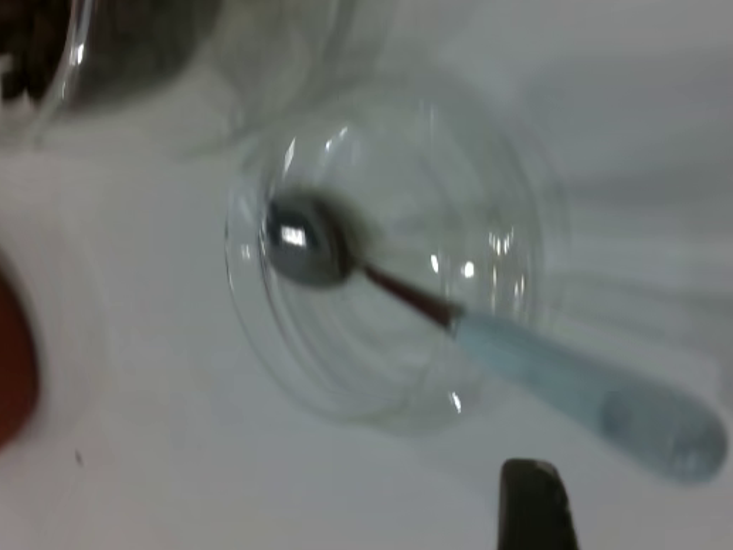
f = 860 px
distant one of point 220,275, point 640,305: Point 220,275
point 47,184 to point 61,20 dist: 13.7 cm
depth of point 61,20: 20.7 cm
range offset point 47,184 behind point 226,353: 5.1 cm
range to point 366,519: 25.3 cm
